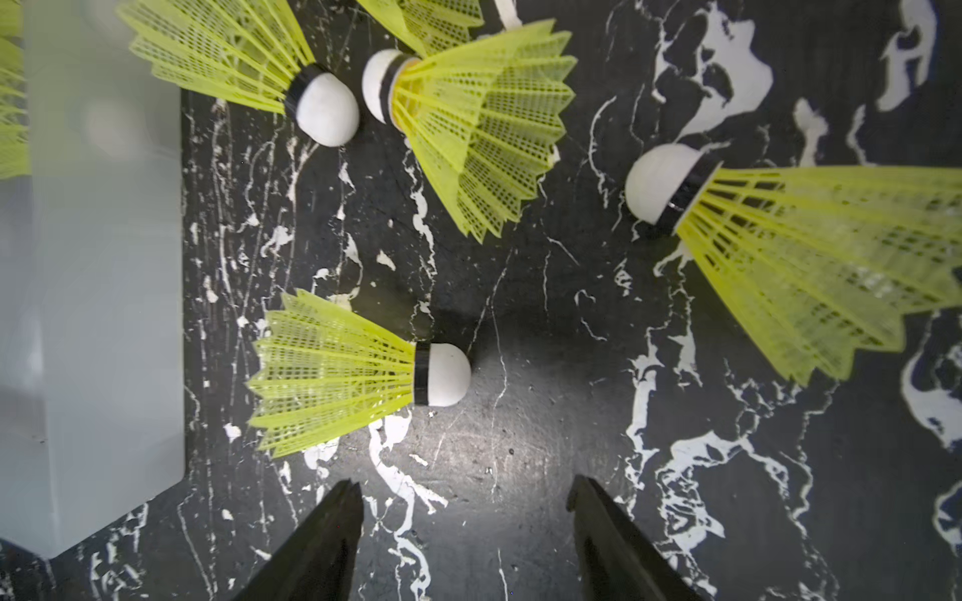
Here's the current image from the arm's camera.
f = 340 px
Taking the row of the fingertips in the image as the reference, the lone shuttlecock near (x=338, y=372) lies above it.
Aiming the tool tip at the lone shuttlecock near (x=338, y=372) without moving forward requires 52 mm to the left and 6 mm up.
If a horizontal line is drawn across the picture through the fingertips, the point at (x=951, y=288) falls above it.
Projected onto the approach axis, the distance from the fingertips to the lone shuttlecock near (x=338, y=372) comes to 46 mm.
